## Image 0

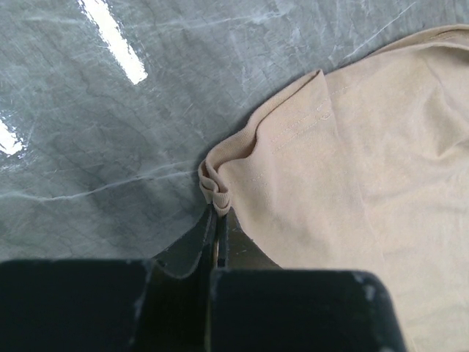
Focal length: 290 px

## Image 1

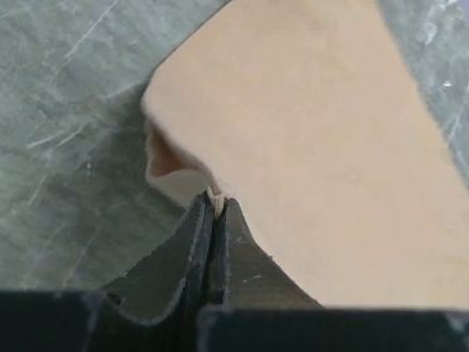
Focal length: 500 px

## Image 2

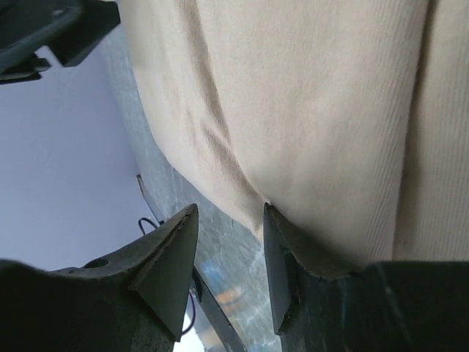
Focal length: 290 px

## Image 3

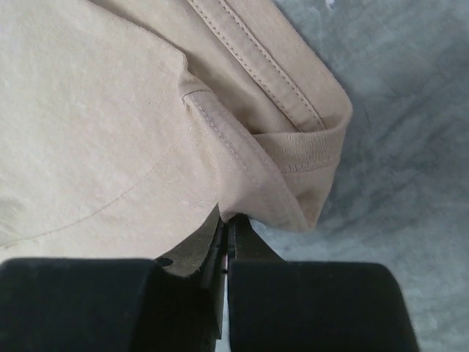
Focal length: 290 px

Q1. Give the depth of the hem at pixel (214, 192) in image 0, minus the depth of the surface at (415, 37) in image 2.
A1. 84 millimetres

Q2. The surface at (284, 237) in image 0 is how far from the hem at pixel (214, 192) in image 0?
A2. Approximately 66 millimetres

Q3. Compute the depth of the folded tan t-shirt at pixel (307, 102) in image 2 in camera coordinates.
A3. Approximately 100 millimetres

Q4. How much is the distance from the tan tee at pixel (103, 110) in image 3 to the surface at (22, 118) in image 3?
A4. Approximately 60 millimetres

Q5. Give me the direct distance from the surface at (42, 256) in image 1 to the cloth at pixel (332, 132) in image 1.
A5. Approximately 263 millimetres

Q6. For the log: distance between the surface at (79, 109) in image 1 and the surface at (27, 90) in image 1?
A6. Approximately 33 millimetres

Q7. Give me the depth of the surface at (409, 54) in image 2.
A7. Approximately 70 millimetres

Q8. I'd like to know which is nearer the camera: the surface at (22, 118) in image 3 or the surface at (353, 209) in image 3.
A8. The surface at (353, 209) in image 3

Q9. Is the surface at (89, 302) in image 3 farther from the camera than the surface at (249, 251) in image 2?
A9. Nope

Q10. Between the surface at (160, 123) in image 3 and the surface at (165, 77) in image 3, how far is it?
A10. Approximately 22 millimetres

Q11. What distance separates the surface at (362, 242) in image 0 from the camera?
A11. Approximately 233 millimetres

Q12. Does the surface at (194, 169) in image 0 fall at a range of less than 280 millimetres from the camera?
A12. Yep

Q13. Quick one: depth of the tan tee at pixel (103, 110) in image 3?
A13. Approximately 151 millimetres

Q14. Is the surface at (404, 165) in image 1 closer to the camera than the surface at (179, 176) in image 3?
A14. Nope

